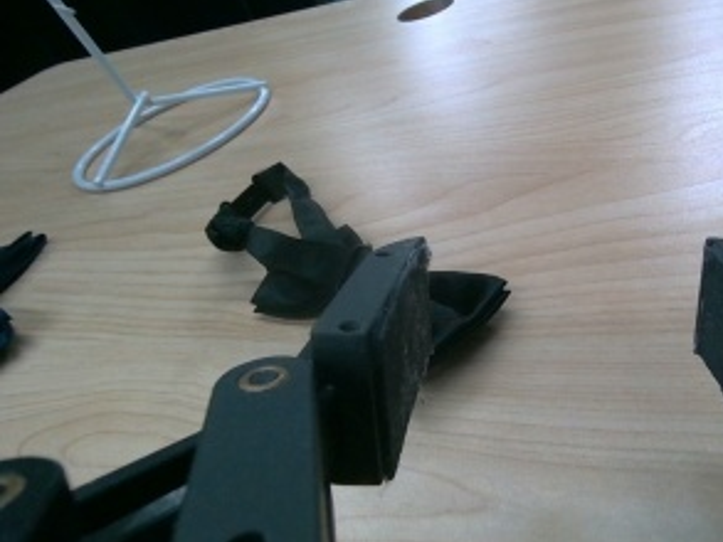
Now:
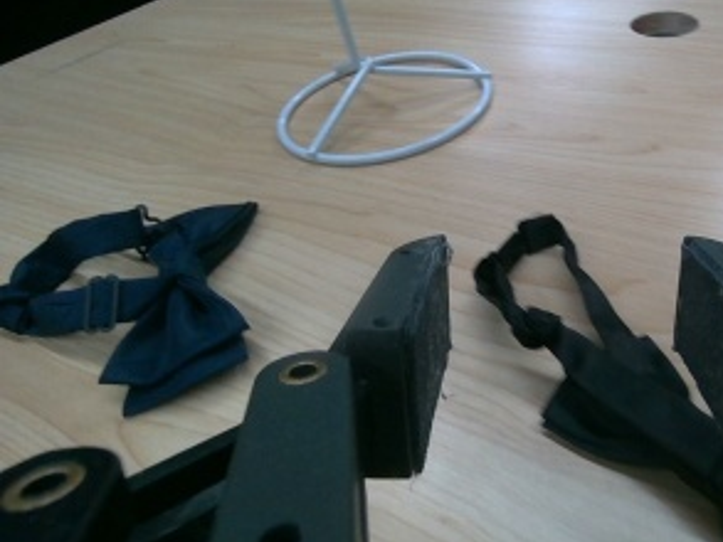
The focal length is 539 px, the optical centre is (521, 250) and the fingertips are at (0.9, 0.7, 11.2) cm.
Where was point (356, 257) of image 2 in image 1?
[133, 248]
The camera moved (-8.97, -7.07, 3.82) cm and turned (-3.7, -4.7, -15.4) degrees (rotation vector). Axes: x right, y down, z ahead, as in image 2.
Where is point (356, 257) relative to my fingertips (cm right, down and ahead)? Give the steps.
In image 1: (133, 248)
Lens distortion: small
With the camera's turn undone = (133, 248) rotated by (3.7, 4.7, 15.4) degrees = (211, 122)
Parallax in x = 211 - 356 = -145 px
Pixels from centre = 211 - 521 = -310 px
Depth = (focal length × move right - pixels from centre × move ahead) / parallax = (539 × (-8.97) - (-310) × 3.82) / (-145) = (-4834.83 - (-1184.2)) / (-145) = -3650.63 / (-145) = 25.2 cm
Right of the camera = (x - centre x) × depth / focal length = (356 - 521) × 25.2 / 539 = -7.7 cm
Down from the camera = (y - centre y) × depth / focal length = (257 - 250) × 25.2 / 539 = 0.3 cm
From the fingertips = (right, down, depth) - fingertips = (-7.7, 0.3, 25.2) - (0.9, 0.7, 11.2) = (-8.6, -0.4, 14.0) cm
Between the fingers? no
